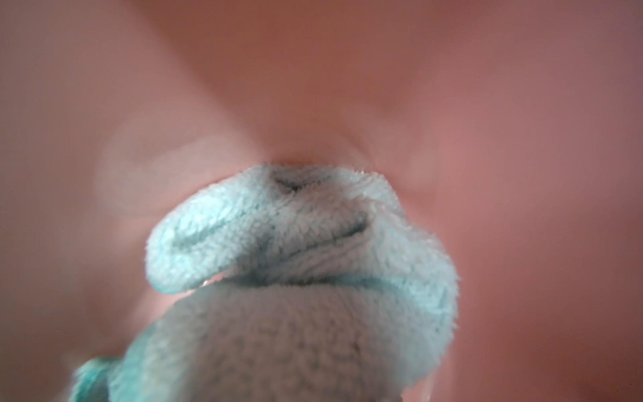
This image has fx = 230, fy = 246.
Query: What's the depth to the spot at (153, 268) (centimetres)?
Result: About 7.7 cm.
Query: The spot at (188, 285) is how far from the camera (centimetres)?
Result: About 7.8 cm.
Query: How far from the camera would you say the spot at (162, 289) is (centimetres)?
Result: About 7.9 cm.
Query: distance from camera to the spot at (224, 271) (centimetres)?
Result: About 8.0 cm.
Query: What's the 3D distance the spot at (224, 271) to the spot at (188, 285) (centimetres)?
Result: About 1.3 cm.
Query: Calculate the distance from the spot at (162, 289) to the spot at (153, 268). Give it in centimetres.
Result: About 0.8 cm.
